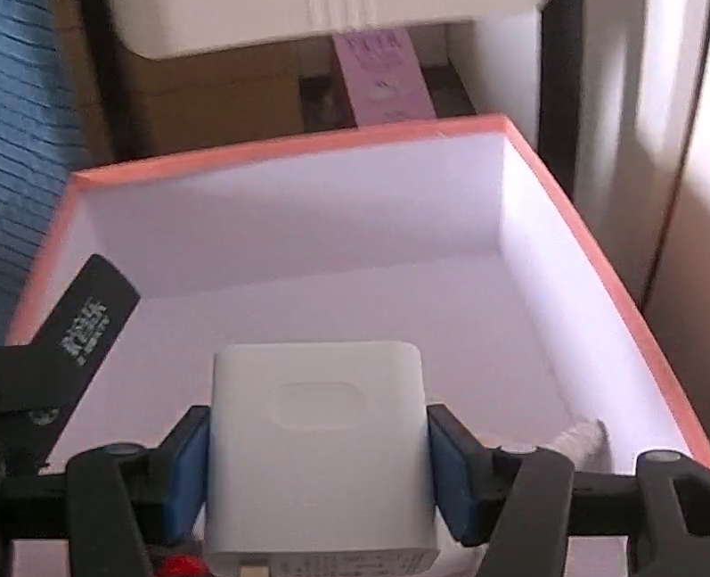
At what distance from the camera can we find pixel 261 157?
39.3 centimetres

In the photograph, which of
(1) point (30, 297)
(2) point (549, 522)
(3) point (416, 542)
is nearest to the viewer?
(2) point (549, 522)

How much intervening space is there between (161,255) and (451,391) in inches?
8.06

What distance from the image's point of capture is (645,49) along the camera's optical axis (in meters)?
0.408

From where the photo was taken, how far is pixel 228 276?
1.436 ft

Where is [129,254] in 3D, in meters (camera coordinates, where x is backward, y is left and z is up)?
(-0.412, 0.147, 0.022)

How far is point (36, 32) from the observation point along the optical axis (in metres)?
0.353

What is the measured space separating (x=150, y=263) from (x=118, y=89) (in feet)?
0.381

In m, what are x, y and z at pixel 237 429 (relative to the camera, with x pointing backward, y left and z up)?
(-0.115, 0.021, -0.025)

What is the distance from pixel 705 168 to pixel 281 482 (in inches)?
14.84

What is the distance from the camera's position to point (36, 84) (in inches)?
14.40

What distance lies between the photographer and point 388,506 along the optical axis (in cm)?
10.9

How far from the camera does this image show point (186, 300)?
1.456 ft

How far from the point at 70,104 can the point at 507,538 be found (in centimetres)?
40.9

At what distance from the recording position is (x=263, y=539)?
0.105m

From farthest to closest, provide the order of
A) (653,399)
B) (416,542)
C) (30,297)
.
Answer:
(30,297) → (653,399) → (416,542)

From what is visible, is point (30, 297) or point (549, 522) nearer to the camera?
point (549, 522)

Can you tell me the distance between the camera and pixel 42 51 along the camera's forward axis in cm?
35.9

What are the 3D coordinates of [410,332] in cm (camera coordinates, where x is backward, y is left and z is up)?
(-43.1, -3.6, -2.9)

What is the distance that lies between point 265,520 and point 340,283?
34.0 cm

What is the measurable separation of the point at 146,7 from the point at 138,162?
9.8cm

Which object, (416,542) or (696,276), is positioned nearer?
(416,542)

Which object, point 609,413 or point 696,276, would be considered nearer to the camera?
point 609,413
